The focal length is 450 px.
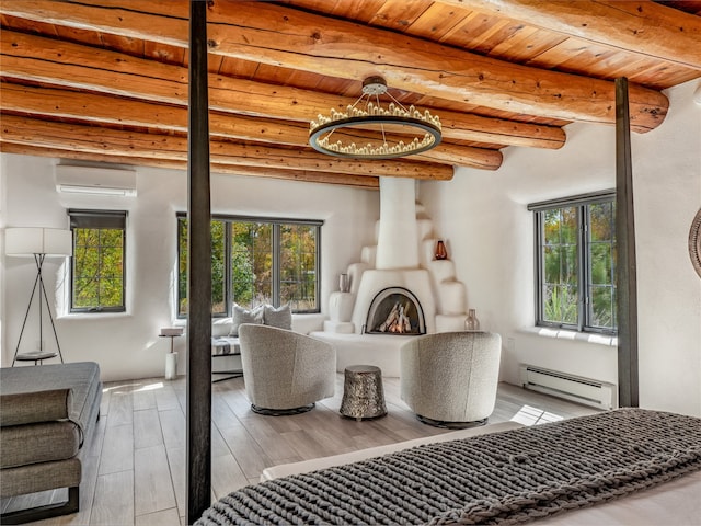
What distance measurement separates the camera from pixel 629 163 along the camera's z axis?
2666 millimetres

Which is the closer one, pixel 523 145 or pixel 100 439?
pixel 100 439

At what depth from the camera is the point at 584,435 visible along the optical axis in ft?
5.32

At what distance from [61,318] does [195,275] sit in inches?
169

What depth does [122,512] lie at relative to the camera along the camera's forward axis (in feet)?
7.58

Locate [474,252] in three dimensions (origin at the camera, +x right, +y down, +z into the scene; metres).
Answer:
(1.51, -0.13, 5.49)

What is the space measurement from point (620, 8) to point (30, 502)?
4.02 m

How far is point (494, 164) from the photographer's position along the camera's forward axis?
5043 mm

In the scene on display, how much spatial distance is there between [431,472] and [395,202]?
16.0 feet

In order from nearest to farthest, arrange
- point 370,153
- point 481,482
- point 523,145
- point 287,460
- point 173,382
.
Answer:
1. point 481,482
2. point 287,460
3. point 370,153
4. point 523,145
5. point 173,382

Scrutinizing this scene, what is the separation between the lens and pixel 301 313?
6.37 metres

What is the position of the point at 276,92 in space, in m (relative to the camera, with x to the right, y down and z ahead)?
(-0.55, -1.26, 3.34)

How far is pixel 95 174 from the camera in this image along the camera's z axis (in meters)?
5.03

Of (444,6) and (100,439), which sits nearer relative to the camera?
(444,6)

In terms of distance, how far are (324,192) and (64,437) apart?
15.5 feet

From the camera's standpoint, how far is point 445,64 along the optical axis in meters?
2.78

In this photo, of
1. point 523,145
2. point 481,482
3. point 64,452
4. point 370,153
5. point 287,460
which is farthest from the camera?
point 523,145

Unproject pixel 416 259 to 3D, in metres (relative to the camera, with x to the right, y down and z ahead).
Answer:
(0.88, -0.05, 6.00)

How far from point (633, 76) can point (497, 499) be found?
10.9 feet

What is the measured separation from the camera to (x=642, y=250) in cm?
361

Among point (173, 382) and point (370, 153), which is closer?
point (370, 153)

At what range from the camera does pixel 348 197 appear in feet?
21.7

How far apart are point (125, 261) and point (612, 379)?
526 centimetres
